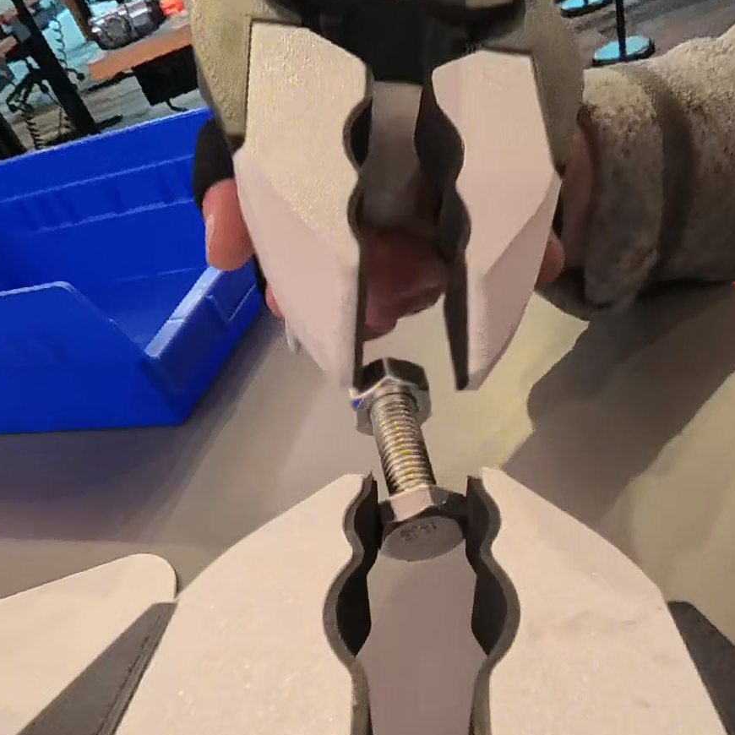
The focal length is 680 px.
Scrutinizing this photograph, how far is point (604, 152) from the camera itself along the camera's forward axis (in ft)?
1.010

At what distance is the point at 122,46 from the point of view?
1725 millimetres

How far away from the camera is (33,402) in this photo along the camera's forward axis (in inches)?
17.36

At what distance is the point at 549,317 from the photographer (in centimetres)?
38.4

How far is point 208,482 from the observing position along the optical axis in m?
0.367

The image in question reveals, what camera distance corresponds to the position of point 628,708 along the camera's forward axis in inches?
2.67

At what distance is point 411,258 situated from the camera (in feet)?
0.746

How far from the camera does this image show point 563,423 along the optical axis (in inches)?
12.28

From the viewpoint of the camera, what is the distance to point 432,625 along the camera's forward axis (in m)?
0.245
